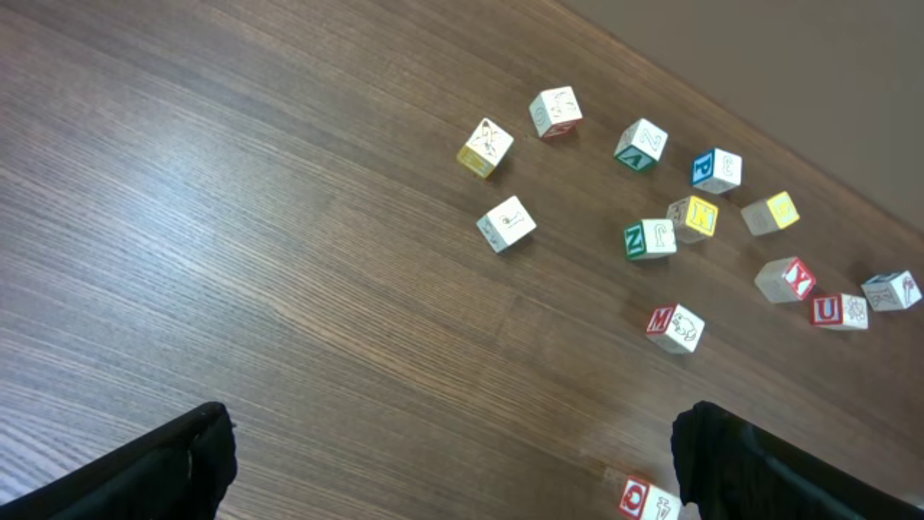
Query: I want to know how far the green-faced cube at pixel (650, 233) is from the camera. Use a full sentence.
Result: The distance from the camera to the green-faced cube at pixel (650, 233) is 39.1cm.
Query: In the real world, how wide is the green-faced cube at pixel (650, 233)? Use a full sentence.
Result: Edge to edge, the green-faced cube at pixel (650, 233) spans 3.8cm.
